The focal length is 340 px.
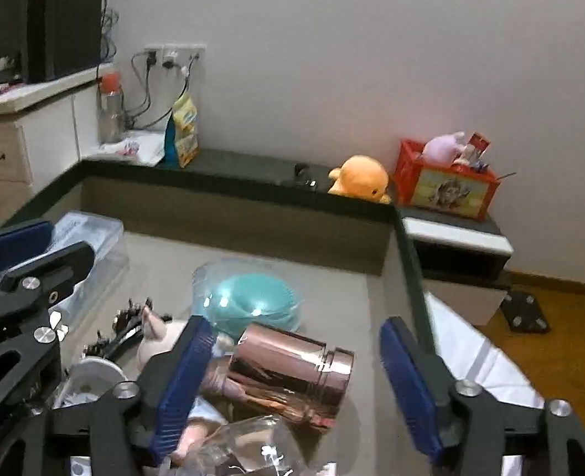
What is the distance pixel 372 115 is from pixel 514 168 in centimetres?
62.7

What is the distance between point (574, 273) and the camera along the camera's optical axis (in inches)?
53.88

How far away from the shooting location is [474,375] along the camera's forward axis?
0.635 feet

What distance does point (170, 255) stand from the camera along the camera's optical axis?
0.845ft

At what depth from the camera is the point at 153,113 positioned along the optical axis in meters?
1.159

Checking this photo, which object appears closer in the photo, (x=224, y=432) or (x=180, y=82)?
(x=224, y=432)

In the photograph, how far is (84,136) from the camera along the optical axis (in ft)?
3.246

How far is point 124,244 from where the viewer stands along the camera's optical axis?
0.249 meters

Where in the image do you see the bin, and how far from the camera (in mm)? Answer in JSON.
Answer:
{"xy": [406, 257], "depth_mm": 217}

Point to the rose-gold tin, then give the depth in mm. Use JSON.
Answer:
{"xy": [290, 379], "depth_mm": 141}

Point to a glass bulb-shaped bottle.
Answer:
(240, 473)

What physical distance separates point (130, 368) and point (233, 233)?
13.7 centimetres

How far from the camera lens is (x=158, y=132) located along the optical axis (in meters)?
1.190

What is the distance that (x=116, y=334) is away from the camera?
0.564ft

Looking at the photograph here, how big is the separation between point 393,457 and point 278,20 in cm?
116.0

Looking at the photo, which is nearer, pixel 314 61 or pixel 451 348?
pixel 451 348

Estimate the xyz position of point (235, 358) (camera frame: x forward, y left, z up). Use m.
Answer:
(0.144, 0.025, -0.054)

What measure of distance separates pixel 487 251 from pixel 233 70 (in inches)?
40.06

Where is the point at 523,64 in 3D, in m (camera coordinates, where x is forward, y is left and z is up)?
(0.906, -0.836, 0.629)
